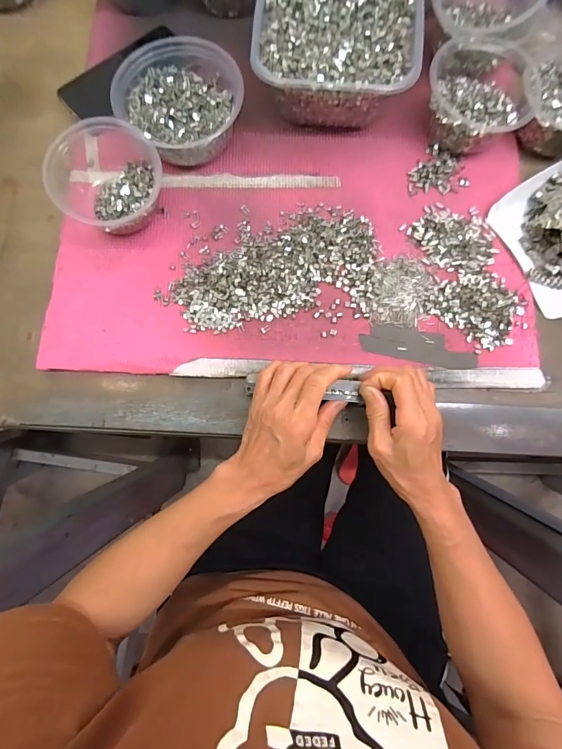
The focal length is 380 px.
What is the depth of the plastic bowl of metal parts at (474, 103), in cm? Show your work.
Endpoints: (474, 40), (473, 154)
Actual span ≈ 12.7 cm
Span in the image = √((474 − 473)² + (154 − 40)²) = 114 px
Distance from the camera = focal length × actual span / span in the image = 380 × 12.7 / 114 = 42.3 cm
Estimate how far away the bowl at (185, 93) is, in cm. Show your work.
Endpoints: (110, 101), (243, 101)
Actual span ≈ 14.9 cm
Span in the image = 243 − 110 = 133 px
Distance from the camera = focal length × actual span / span in the image = 380 × 14.9 / 133 = 42.6 cm
